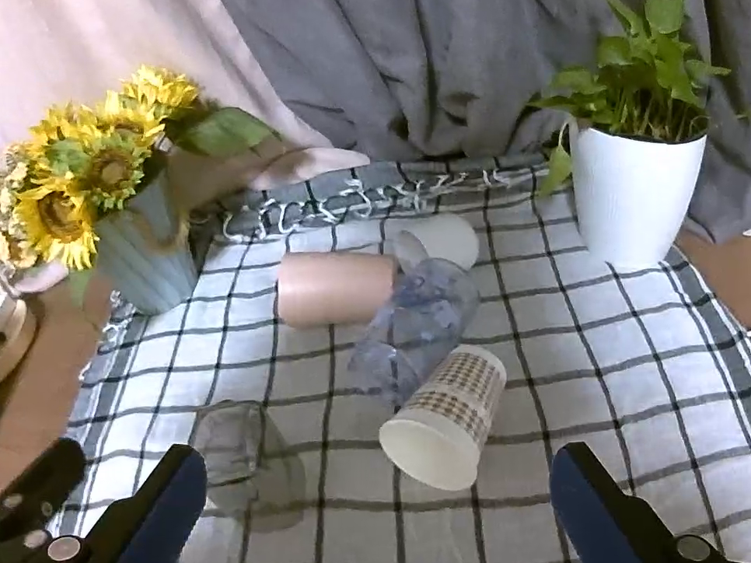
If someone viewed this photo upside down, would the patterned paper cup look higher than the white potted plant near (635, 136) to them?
yes

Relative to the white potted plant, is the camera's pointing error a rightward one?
no

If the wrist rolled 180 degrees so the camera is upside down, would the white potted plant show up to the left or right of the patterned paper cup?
left

